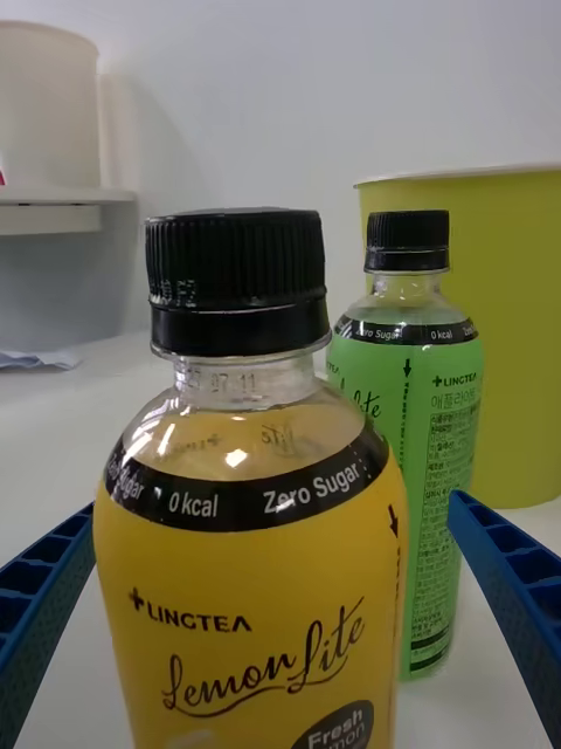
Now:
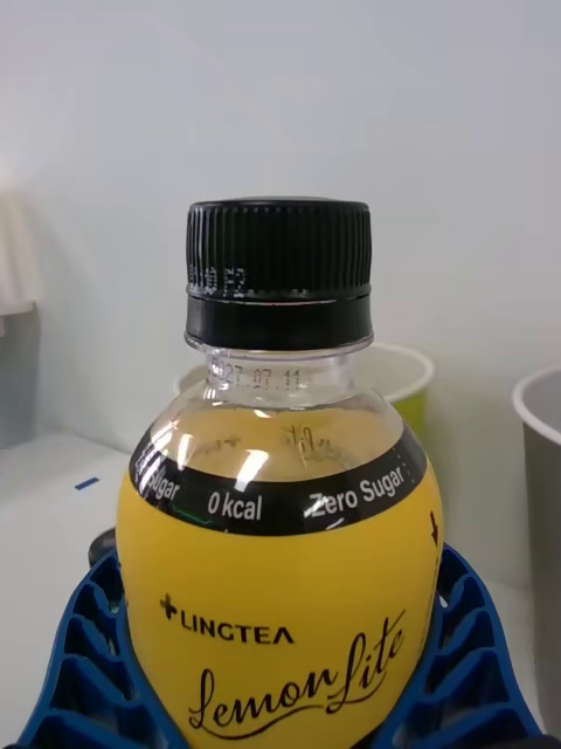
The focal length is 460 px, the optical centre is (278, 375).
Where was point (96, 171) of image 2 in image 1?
[224, 39]
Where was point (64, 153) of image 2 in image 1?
[190, 23]
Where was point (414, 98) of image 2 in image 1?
out of view
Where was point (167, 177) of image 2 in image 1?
[309, 34]
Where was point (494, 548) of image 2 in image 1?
out of view
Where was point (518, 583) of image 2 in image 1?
out of view
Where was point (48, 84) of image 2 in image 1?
out of view
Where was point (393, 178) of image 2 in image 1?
out of view
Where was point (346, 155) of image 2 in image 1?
out of view
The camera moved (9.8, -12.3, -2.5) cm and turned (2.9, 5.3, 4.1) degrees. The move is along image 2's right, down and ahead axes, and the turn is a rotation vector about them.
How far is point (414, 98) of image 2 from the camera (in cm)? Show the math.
Match in image 1: out of view, so can't triangulate
Depth by eye ≈ 37.8 cm
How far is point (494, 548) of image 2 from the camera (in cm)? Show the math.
Match in image 1: out of view, so can't triangulate
Depth by eye ≈ 43.8 cm
